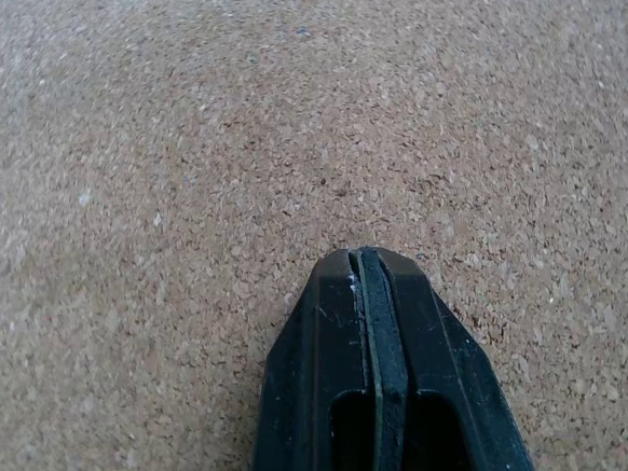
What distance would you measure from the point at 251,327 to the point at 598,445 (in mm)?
78

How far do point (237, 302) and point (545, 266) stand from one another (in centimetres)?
7.6

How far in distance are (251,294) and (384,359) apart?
5.1 centimetres

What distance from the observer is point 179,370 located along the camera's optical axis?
0.101 meters

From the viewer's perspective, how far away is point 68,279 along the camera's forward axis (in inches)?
4.45

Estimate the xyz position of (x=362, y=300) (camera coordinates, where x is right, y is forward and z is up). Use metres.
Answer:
(0.008, 0.073, -0.011)

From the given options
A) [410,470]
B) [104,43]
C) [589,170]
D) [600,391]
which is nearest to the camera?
[410,470]

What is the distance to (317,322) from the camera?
0.223 ft

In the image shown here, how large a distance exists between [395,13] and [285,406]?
130mm

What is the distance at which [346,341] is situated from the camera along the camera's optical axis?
6.5cm

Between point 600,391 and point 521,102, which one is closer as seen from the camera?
point 600,391

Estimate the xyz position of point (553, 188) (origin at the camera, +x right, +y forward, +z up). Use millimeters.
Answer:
(63, 110, 12)

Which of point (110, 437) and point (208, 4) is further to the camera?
point (208, 4)

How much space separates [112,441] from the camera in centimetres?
9.6

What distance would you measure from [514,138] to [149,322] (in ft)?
0.357

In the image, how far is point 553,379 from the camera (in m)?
0.092

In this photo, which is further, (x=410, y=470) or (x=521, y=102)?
(x=521, y=102)

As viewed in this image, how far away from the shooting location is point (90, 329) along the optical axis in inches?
4.21

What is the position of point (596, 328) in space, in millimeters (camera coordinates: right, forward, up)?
(64, 96, -21)

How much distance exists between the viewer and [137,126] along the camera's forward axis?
13.1 centimetres

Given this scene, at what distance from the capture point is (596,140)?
0.115m

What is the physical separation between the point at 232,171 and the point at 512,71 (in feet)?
0.291

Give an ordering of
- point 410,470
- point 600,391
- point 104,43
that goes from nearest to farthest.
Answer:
point 410,470
point 600,391
point 104,43
